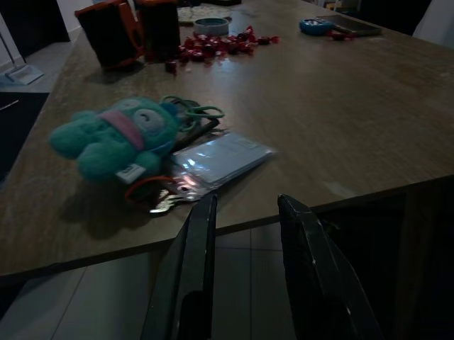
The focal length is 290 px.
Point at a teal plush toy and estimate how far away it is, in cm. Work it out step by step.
Location: (135, 131)
Opposite edges: (51, 145), (177, 132)
Size in the image = √((177 - 51)² + (145 - 132)²) = 127 px
Actual size ≈ 9.4 cm
Depth = focal length · actual size / size in the image = 290 · 9.4 / 127 = 21.5 cm
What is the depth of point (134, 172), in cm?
20.7
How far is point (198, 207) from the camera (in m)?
0.096
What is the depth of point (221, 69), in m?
0.458
